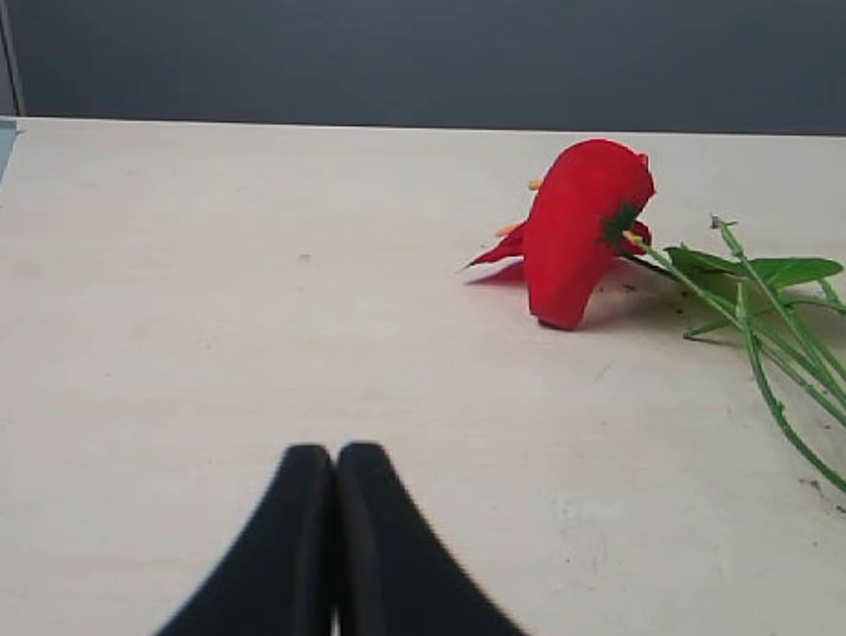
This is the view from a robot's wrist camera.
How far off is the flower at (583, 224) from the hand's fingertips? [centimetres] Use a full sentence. The flower at (583, 224) lies roughly 33.0 cm from the fingertips.
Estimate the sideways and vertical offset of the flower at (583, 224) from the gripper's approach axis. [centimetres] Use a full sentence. The sideways and vertical offset from the gripper's axis to the flower at (583, 224) is 12.0 cm to the right and 5.5 cm down.
